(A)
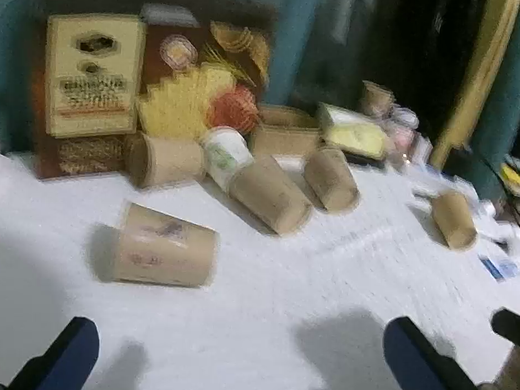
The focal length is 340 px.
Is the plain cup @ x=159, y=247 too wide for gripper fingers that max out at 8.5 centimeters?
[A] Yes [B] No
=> B
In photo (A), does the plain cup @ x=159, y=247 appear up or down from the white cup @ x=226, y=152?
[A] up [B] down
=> B
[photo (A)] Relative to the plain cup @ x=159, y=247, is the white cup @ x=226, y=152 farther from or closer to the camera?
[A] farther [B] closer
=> A
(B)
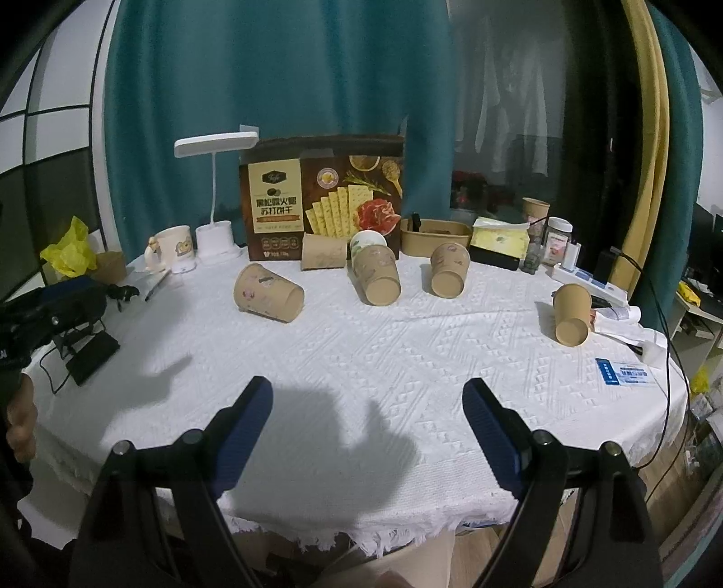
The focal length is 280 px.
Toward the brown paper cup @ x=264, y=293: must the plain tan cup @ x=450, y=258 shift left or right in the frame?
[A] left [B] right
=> A
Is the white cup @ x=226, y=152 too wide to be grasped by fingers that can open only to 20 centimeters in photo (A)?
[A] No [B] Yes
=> A
